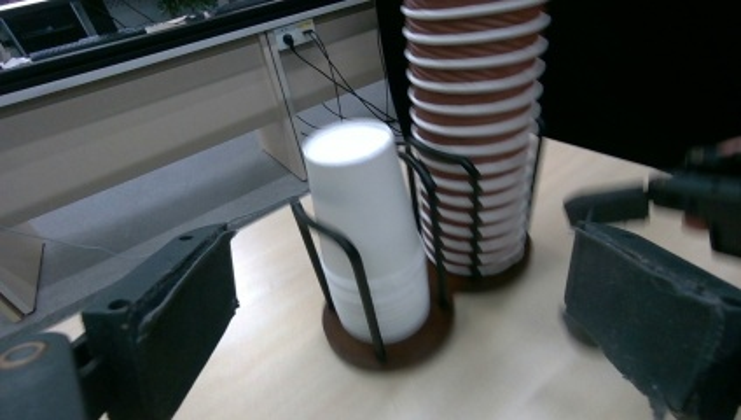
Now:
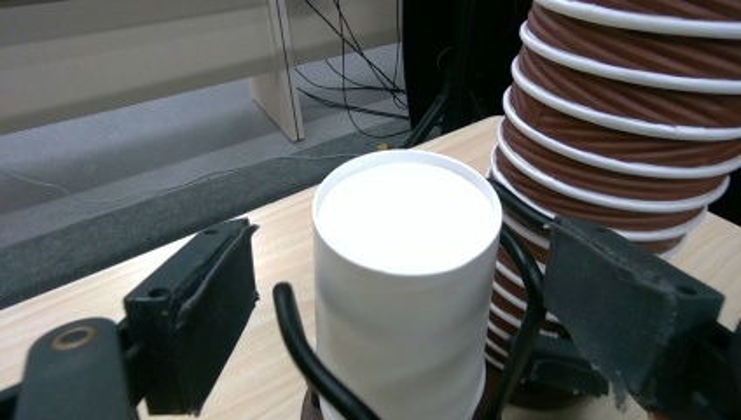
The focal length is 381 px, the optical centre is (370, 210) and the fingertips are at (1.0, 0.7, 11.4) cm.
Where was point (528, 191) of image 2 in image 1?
[430, 139]
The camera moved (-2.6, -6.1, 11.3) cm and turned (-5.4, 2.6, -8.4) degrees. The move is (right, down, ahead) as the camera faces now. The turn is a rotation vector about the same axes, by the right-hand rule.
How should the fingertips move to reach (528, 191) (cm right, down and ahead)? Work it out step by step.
Same point in image 1: (430, 139)
Lens distortion: small
Corrected for the turn = (430, 139) rotated by (5.4, -2.6, 8.4) degrees = (426, 110)
Shift in x = 426 - 528 = -102 px
Pixels from centre = 426 - 370 = 56 px
Depth = (focal length × move right - pixels from centre × move ahead) / shift = (381 × (-2.6) - 56 × 11.3) / (-102) = (-990.6 - 632.8) / (-102) = -1623.4 / (-102) = 15.9 cm
Right of the camera = (x - centre x) × depth / focal length = (528 - 370) × 15.9 / 381 = 6.6 cm
Down from the camera = (y - centre y) × depth / focal length = (191 - 210) × 15.9 / 381 = -0.8 cm
From the fingertips = (right, down, depth) - fingertips = (6.6, -0.8, 15.9) - (1.0, 0.7, 11.4) = (5.6, -1.5, 4.5) cm
Would closing now pinch that exact spot? no
